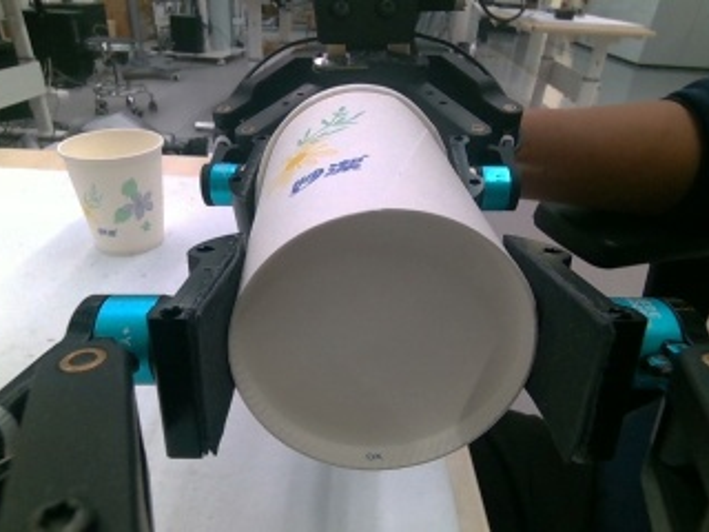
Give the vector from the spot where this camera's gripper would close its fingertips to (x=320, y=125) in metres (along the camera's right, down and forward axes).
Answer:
(-0.012, -0.041, 0.001)

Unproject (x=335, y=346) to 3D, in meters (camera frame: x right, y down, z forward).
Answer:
(-0.003, 0.013, 0.079)

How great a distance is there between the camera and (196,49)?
13.370 feet

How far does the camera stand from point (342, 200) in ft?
0.248

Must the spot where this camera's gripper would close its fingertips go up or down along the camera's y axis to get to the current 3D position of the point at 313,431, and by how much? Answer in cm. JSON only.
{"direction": "down", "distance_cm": 2.2}

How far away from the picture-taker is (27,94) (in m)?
2.181

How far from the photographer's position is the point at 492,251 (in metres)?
0.075

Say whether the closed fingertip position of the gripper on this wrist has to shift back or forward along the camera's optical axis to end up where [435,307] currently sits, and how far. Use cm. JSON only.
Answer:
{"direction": "back", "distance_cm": 3.6}

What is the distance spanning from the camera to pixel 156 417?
22.9 cm

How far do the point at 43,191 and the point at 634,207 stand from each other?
1.696 ft

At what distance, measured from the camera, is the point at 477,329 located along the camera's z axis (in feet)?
0.262

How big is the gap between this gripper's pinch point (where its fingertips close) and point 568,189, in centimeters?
27.0

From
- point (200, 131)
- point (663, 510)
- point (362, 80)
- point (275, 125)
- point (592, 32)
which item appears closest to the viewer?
point (663, 510)

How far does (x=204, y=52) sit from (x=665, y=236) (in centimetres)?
444.7

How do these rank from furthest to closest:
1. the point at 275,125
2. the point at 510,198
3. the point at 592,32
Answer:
the point at 592,32
the point at 275,125
the point at 510,198

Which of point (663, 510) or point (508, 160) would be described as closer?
point (663, 510)

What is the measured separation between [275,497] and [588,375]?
0.174 meters

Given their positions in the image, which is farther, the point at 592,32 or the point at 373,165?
the point at 592,32

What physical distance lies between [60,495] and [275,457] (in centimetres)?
19.1

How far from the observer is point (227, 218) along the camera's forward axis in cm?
43.3

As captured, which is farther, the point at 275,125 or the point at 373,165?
the point at 275,125

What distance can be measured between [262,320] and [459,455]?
0.190 metres

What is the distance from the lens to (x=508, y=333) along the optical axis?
0.264ft

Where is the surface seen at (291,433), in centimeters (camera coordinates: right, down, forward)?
(-1.1, 2.9, 8.4)

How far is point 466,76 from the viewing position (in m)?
0.202

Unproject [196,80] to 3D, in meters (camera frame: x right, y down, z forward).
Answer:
(-1.240, -1.448, 3.693)

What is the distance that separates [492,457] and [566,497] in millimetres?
52
